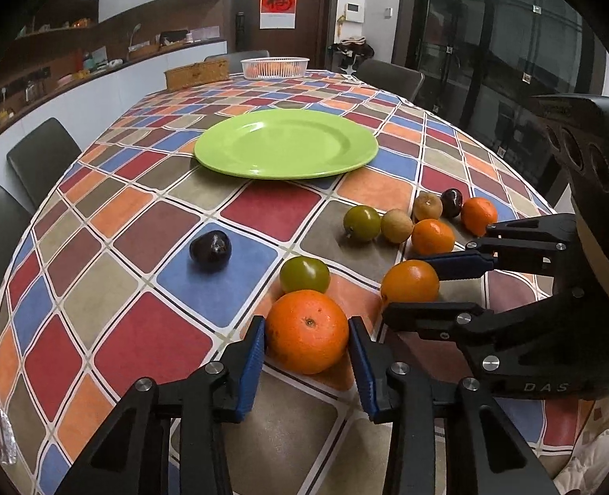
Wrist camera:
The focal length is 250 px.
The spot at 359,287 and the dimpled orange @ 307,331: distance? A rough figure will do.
6 cm
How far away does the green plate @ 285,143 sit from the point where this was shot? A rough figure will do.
28 cm
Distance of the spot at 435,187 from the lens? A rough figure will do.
25 cm
